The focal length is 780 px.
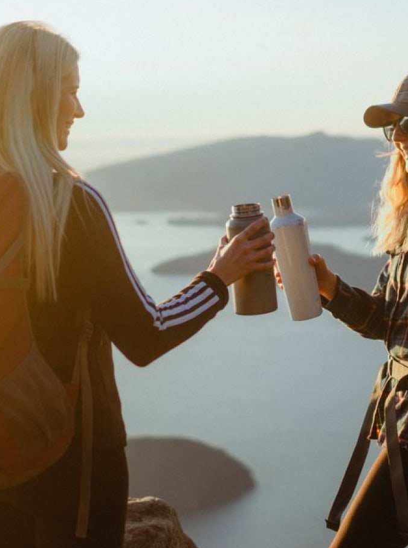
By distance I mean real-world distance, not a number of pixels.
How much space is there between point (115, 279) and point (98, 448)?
40 cm

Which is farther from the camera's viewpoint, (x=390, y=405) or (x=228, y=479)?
(x=228, y=479)

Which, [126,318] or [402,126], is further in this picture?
[402,126]

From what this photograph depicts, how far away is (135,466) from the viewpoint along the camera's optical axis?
23461 millimetres

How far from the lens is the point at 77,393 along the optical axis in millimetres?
1751

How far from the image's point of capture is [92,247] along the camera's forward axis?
1.68 m

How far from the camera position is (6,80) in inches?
65.7

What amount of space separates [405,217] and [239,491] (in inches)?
882

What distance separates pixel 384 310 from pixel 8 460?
54.1 inches

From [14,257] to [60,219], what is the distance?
4.9 inches

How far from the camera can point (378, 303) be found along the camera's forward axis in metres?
2.56

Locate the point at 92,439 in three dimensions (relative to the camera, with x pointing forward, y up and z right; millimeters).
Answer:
(1751, -371, -250)

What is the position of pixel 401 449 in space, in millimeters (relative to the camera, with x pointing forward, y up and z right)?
(2212, -501, 562)

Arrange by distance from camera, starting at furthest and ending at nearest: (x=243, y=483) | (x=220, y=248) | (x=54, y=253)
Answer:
(x=243, y=483), (x=220, y=248), (x=54, y=253)

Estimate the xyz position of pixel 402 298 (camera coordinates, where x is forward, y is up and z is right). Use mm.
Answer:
(2289, -72, 583)

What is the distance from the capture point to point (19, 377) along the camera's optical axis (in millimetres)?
1659

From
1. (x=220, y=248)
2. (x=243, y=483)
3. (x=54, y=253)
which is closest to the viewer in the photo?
(x=54, y=253)

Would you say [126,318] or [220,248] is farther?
[220,248]

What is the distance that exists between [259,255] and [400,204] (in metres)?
0.68

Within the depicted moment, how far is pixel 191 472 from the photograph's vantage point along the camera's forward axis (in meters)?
24.0

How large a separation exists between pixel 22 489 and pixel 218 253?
30.8 inches

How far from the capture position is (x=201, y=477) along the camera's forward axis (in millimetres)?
23812

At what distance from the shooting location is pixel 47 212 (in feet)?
5.36
